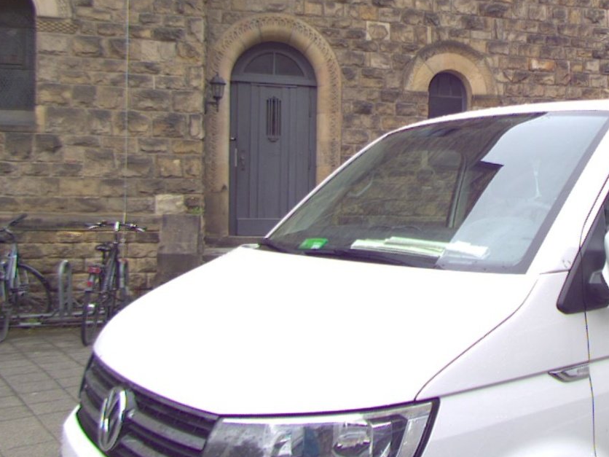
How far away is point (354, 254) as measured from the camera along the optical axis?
244 centimetres

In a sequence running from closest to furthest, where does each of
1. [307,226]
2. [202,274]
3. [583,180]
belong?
[583,180] < [202,274] < [307,226]

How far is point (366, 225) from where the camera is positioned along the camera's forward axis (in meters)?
3.03

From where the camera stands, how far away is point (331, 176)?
3.48 metres

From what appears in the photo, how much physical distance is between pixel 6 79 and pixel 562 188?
8600 millimetres

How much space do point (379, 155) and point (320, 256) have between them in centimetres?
123

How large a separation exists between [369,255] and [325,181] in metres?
1.14

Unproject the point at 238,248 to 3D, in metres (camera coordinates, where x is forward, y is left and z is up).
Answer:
(3.23, 0.26, -0.08)

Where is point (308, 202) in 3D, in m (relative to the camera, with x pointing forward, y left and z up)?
(3.33, -0.03, 0.11)

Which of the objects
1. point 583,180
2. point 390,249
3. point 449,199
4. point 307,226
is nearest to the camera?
point 583,180

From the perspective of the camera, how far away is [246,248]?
11.0ft

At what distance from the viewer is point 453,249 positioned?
2192 mm

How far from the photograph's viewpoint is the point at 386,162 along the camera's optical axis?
3.48 meters

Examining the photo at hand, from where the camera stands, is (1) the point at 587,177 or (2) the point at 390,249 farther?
(2) the point at 390,249

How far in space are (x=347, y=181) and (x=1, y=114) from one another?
7.02 m

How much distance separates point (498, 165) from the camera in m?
3.84

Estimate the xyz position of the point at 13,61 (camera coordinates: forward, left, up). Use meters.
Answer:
(9.51, 3.42, 1.95)

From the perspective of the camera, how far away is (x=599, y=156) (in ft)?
6.94

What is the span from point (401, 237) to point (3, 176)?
24.3 feet

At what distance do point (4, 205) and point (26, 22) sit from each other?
7.09ft

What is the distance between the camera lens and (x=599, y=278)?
302 centimetres

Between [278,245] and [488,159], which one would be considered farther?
[488,159]

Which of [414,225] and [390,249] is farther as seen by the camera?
[414,225]
